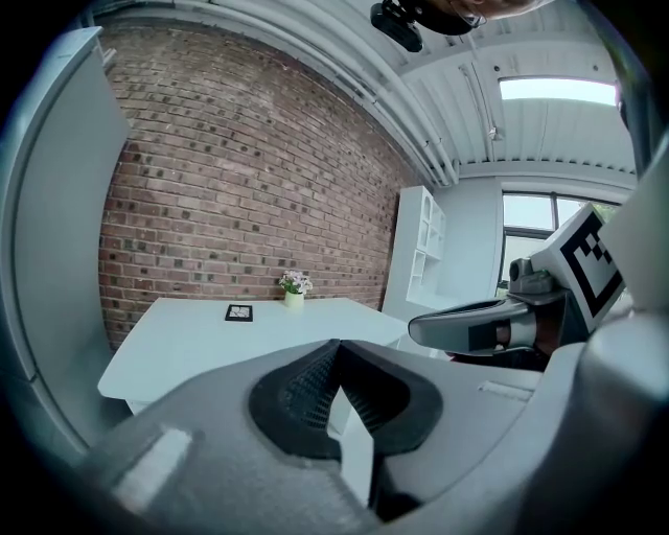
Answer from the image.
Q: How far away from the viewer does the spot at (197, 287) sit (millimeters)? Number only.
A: 622
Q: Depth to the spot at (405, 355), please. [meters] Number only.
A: 0.08
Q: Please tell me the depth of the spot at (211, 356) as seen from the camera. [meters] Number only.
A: 0.32
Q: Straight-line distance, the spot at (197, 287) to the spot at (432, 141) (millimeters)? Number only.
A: 2486
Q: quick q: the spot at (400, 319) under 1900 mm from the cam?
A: Yes.
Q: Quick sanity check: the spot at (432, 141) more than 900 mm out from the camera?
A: Yes.
